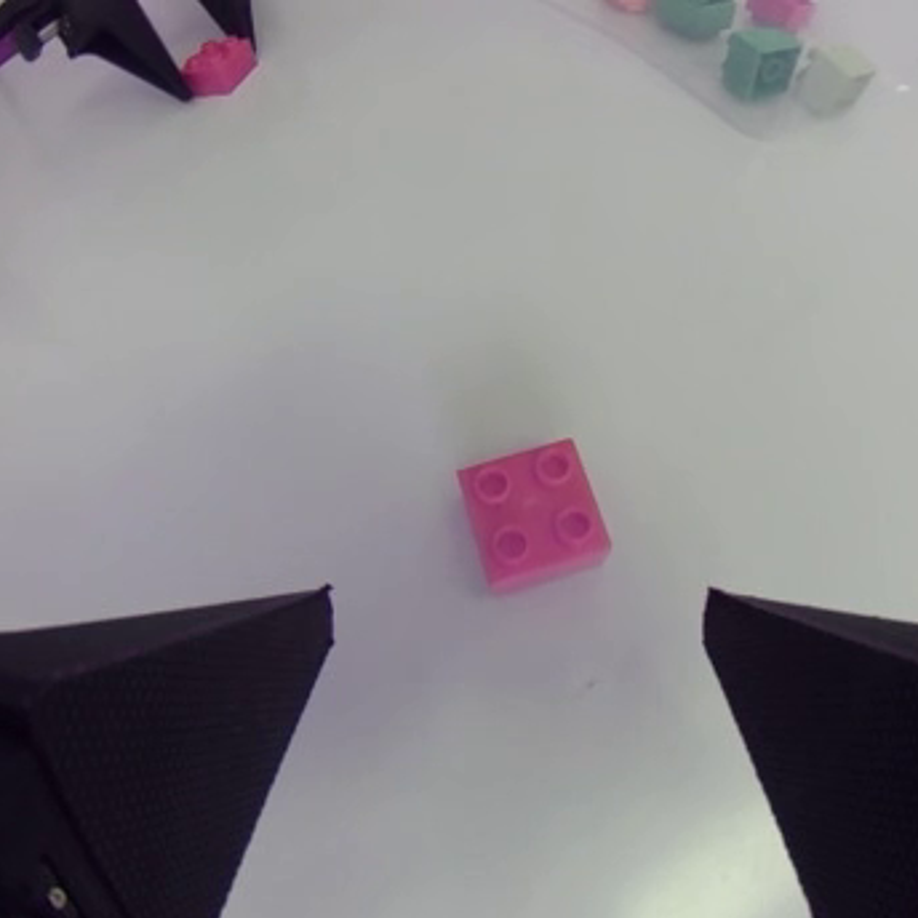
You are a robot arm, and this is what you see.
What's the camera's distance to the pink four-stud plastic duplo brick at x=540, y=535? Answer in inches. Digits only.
5.8

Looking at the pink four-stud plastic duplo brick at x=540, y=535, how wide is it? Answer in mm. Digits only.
31

